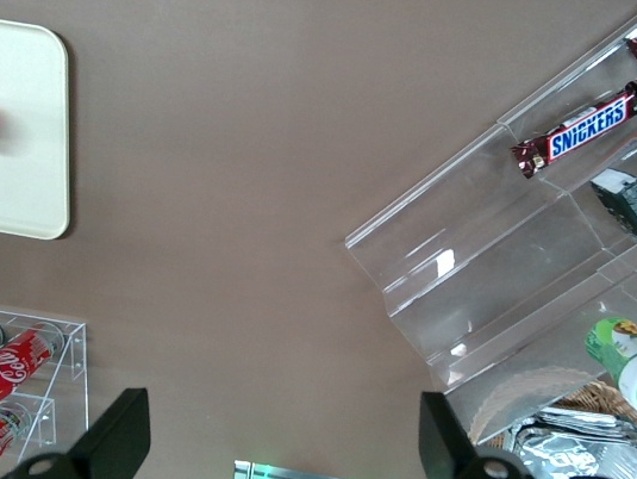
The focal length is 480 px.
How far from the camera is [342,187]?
572mm

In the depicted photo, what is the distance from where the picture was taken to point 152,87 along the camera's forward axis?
0.55 m

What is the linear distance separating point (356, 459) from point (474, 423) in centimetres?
21.1

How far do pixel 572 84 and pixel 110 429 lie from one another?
1.839ft

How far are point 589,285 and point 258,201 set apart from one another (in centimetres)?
41.7

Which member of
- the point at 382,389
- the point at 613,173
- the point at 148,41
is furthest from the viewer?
the point at 382,389

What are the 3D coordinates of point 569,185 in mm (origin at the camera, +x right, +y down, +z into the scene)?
(288, -62, 540)

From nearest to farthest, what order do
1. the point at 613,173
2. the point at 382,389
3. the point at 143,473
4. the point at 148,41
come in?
the point at 613,173
the point at 148,41
the point at 382,389
the point at 143,473

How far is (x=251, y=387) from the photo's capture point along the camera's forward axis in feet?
2.20

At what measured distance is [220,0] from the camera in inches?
20.31

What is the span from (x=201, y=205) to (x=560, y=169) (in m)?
0.43

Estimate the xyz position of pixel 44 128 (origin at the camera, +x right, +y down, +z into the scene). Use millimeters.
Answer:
(-329, -134, 573)

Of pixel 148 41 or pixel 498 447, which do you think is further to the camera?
pixel 498 447

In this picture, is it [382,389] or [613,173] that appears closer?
[613,173]

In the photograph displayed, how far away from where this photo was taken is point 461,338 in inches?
24.20

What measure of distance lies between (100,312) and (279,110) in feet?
1.21

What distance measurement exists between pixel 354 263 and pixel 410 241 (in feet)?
0.25

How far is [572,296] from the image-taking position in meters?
0.58

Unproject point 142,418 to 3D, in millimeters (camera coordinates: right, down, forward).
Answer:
(-50, 51, 135)

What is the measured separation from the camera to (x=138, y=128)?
56.6 cm

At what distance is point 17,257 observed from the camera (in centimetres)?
63.7

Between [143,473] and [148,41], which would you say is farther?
[143,473]

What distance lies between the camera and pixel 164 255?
24.28 inches
